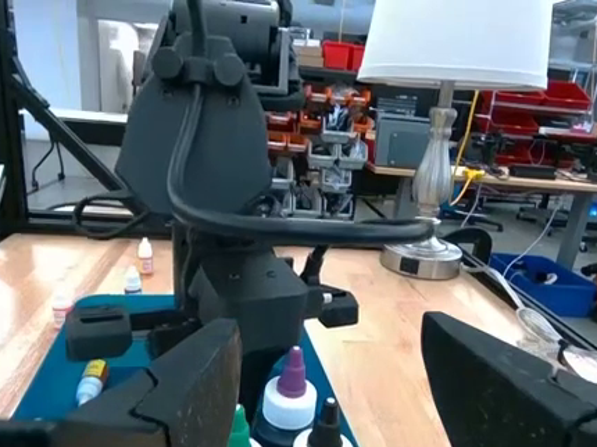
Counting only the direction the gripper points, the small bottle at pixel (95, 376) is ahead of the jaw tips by 20.4 centimeters.
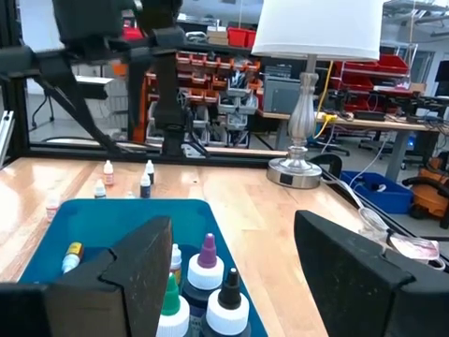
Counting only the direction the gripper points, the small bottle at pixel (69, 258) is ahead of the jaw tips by 19.5 centimeters.
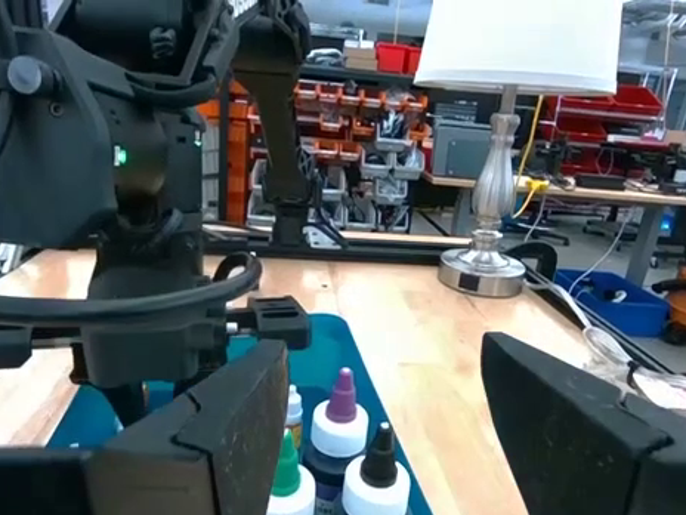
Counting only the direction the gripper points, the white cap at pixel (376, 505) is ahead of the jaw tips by 4.8 centimeters.
